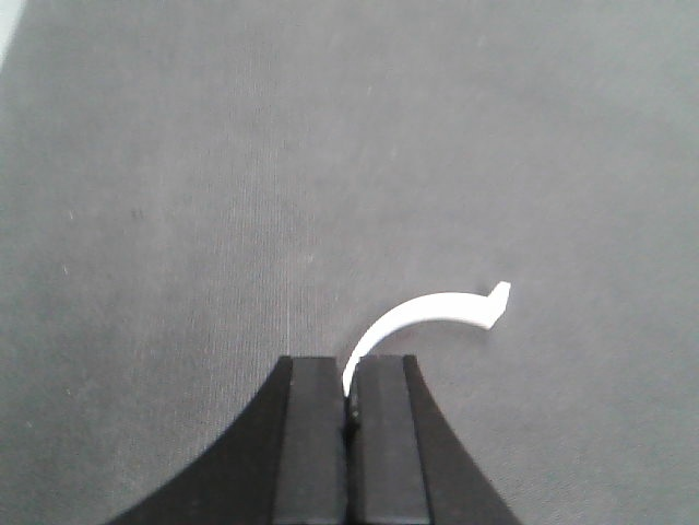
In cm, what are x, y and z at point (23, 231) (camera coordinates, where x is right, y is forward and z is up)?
(-21.5, 37.4, 0.5)

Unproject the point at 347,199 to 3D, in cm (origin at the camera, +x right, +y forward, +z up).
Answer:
(0.9, 42.4, 3.1)

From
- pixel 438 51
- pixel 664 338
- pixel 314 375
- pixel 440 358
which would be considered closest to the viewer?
pixel 314 375

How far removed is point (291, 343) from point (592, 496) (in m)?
0.214

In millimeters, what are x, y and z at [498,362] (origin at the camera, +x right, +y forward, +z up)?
(113, 378, -86)

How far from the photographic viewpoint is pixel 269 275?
15.08 inches

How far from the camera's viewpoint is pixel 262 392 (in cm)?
9.7

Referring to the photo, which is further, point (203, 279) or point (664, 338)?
point (664, 338)

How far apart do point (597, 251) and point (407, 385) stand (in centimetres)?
39.3

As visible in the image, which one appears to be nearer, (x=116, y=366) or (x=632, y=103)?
(x=116, y=366)

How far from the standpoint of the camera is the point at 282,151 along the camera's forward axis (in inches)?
17.23

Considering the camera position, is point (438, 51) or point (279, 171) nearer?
point (279, 171)

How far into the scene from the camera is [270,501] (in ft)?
0.229

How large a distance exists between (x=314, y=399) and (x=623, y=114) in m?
0.528

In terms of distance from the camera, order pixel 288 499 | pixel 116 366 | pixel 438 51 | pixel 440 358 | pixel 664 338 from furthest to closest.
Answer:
pixel 438 51, pixel 664 338, pixel 440 358, pixel 116 366, pixel 288 499

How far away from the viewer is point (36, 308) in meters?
0.350

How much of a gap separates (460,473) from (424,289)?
1.055ft

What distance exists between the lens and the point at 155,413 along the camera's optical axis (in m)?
0.328

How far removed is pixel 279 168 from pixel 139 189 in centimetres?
10.6

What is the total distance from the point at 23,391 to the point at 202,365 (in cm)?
10.4

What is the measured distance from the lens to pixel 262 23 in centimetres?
50.5

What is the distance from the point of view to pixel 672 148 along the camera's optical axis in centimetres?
50.6

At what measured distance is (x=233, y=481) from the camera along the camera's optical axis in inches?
2.88
